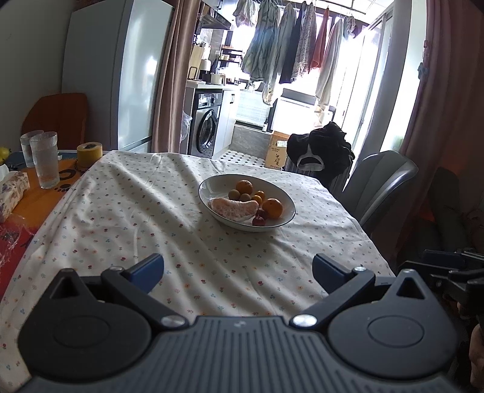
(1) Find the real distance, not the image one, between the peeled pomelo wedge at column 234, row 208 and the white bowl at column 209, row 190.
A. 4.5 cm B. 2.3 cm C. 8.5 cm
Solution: C
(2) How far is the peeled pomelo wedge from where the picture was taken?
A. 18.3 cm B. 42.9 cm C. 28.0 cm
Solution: B
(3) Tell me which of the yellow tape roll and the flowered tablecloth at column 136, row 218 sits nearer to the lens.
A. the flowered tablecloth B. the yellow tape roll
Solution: A
